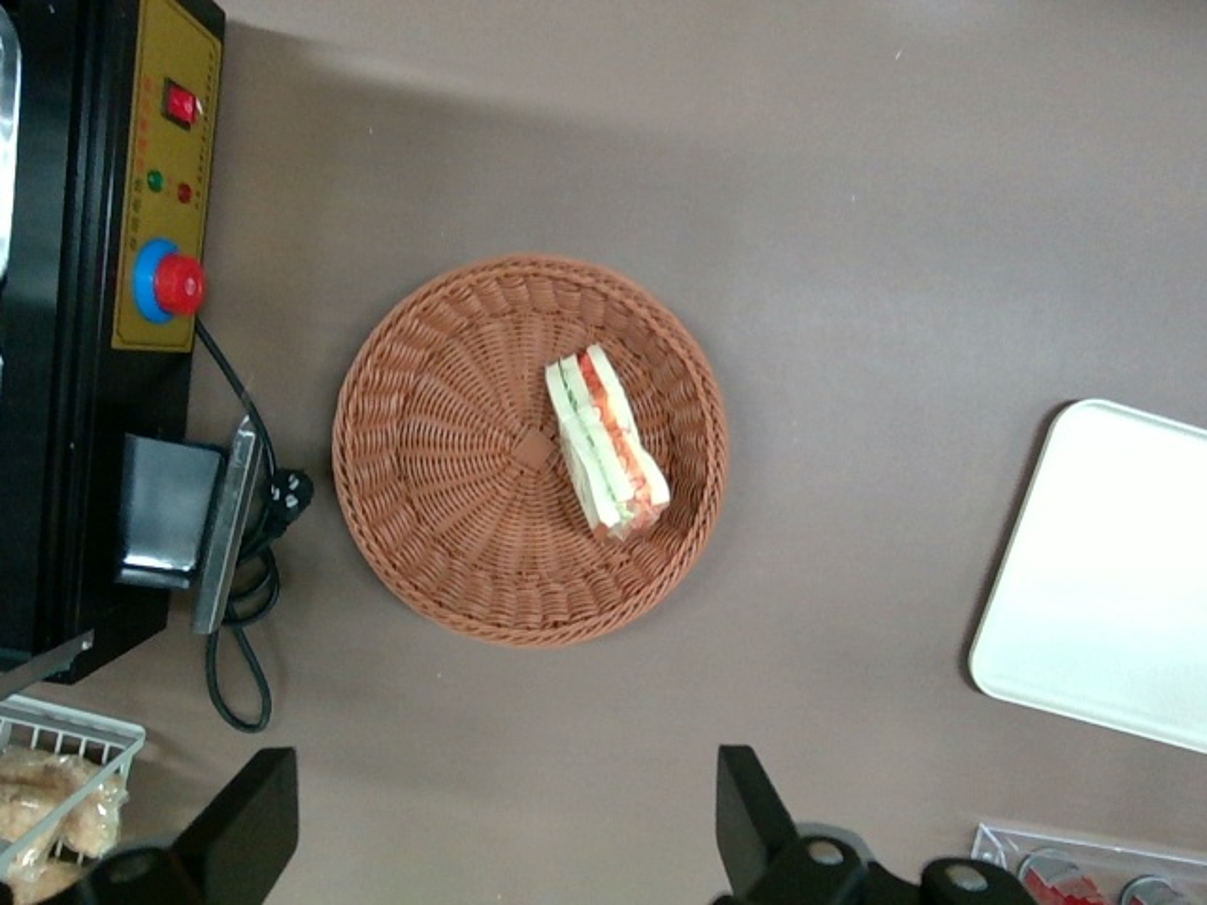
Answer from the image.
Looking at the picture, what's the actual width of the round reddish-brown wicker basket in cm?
28.8 cm
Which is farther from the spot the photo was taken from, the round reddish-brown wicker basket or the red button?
the round reddish-brown wicker basket
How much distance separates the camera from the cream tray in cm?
61.2 cm
